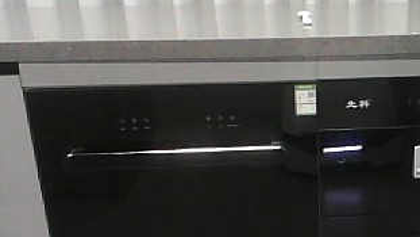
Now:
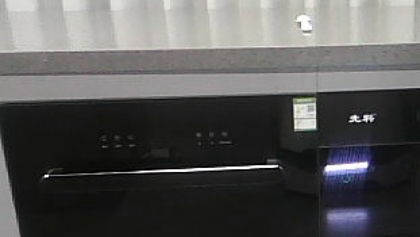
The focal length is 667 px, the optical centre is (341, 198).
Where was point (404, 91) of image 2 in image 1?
[396, 79]
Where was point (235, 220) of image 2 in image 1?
[241, 197]
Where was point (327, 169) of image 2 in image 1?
[325, 151]
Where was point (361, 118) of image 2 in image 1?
[357, 104]
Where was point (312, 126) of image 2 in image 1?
[312, 111]
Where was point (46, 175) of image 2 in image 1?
[69, 154]
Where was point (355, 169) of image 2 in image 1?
[351, 151]
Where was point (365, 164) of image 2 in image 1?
[360, 146]
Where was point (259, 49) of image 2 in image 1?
[264, 39]
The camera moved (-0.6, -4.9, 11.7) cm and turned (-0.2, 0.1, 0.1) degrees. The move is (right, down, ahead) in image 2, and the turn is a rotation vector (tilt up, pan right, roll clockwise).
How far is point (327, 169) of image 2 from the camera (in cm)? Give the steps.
In image 1: (325, 151)
Lens distortion: small
With the camera's turn undone = (325, 151) rotated by (0.2, -0.1, -0.1) degrees = (324, 149)
Shift in y = 149 - 169 = -20 px
Pixels from centre = 149 - 198 = -49 px
Depth = (focal length × move down - pixels from centre × move ahead) / shift = (667 × (-4.9) - (-49) × 11.7) / (-20) = (-3268.3 - (-573.3)) / (-20) = -2695 / (-20) = 134.8 cm
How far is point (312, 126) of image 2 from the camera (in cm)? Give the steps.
In image 1: (312, 111)
Lens distortion: small
With the camera's turn undone = (312, 111) rotated by (0.2, -0.1, -0.1) degrees = (311, 109)
Shift in y = 109 - 126 = -17 px
Pixels from centre = 109 - 198 = -89 px
Depth = (focal length × move down - pixels from centre × move ahead) / shift = (667 × (-4.9) - (-89) × 11.7) / (-17) = (-3268.3 - (-1041.3)) / (-17) = -2227 / (-17) = 131.0 cm
